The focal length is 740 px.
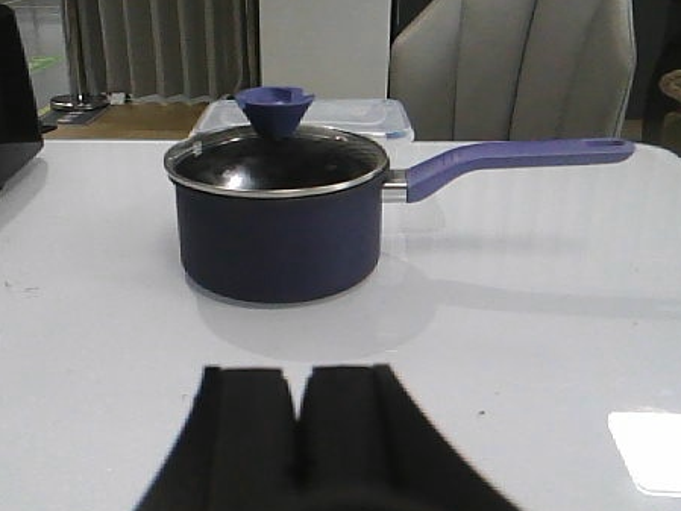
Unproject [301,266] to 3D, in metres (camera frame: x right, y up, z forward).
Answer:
(-0.028, -0.008, 0.529)

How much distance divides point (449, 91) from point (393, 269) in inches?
45.91

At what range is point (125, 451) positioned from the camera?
39.8 centimetres

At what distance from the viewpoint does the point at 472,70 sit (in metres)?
1.675

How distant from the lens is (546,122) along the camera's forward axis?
1.623 m

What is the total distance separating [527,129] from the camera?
1.664 metres

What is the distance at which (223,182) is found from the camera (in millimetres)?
533

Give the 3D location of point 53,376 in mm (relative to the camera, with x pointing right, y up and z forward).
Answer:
(-178, -75, 458)

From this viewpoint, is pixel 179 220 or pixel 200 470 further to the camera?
pixel 179 220

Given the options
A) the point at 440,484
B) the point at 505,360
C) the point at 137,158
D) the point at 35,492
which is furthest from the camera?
the point at 137,158

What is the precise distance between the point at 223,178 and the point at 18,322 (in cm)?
17.7

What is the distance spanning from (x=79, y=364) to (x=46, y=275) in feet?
0.461

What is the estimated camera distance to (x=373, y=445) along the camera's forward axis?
0.096 m

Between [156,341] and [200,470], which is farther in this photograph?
[156,341]

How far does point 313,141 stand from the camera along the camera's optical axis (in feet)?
1.927

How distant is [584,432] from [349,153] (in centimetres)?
26.4

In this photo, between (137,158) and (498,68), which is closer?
(137,158)

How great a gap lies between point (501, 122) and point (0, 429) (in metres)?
1.455

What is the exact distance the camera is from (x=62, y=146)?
888 millimetres

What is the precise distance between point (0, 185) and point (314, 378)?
2.339 feet

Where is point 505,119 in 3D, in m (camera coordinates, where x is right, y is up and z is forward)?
(0.368, 0.306, 1.695)

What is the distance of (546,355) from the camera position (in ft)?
1.624

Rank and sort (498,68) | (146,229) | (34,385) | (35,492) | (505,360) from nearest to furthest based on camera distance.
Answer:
(35,492) < (34,385) < (505,360) < (146,229) < (498,68)
